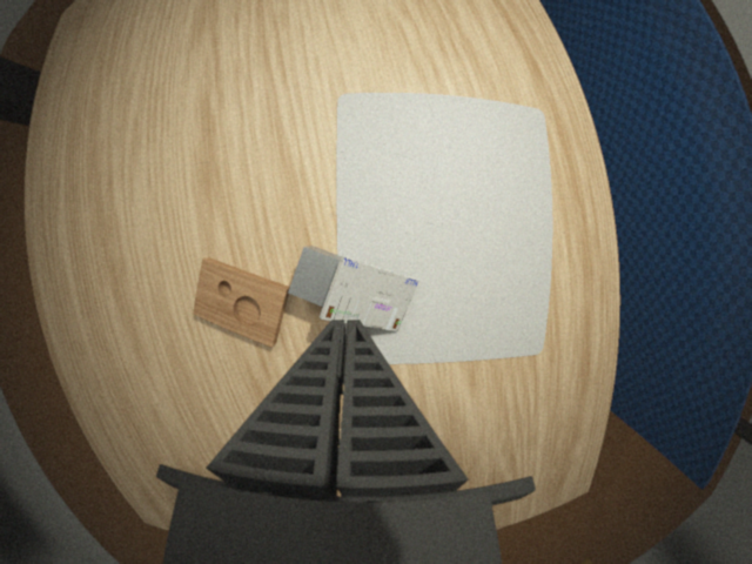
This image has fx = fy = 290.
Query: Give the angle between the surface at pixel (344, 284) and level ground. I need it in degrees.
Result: 34
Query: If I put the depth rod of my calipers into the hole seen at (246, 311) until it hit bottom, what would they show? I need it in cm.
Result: 1.1
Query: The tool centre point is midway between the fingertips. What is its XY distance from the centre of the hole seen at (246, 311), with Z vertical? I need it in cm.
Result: 11.5
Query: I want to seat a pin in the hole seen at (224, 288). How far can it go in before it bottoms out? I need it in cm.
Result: 1.2
